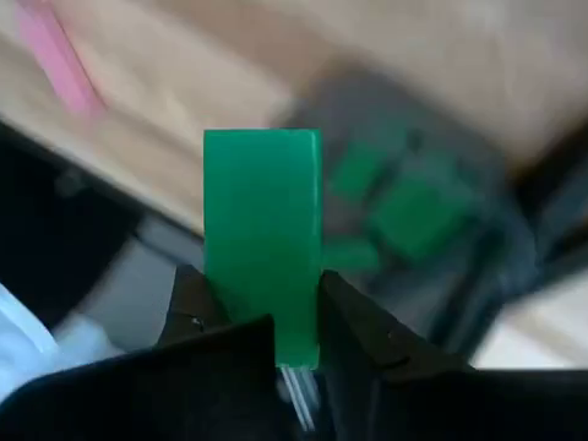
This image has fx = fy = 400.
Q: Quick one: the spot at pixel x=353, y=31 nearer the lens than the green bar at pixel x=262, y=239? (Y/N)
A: N
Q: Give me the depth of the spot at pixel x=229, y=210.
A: 3.8 inches from the camera.
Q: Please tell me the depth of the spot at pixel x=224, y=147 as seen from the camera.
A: Approximately 3.7 inches.
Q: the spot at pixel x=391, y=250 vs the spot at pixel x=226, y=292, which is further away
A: Probably the spot at pixel x=391, y=250.
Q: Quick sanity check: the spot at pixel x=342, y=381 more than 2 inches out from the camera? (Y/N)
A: Y
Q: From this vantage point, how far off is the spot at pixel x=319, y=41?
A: Depth: 8.9 inches.
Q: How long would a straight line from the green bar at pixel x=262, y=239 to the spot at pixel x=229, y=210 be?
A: Around 0.4 inches.
